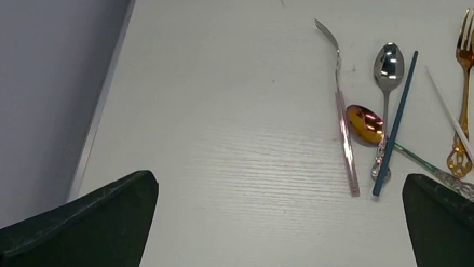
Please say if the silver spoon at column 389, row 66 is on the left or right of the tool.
right
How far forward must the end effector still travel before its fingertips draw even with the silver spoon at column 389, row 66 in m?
about 0.274 metres
